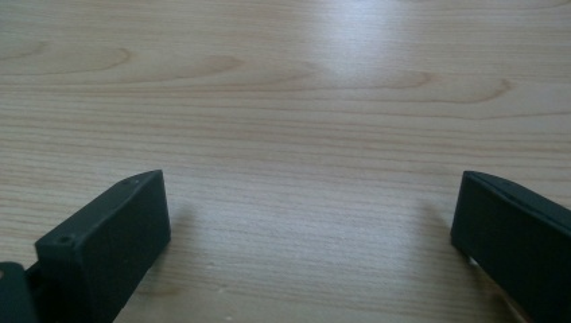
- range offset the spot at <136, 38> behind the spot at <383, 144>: 0.028 meters
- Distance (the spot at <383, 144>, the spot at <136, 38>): 0.124 meters
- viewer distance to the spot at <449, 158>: 0.109 meters
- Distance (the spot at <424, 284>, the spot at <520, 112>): 0.084 meters
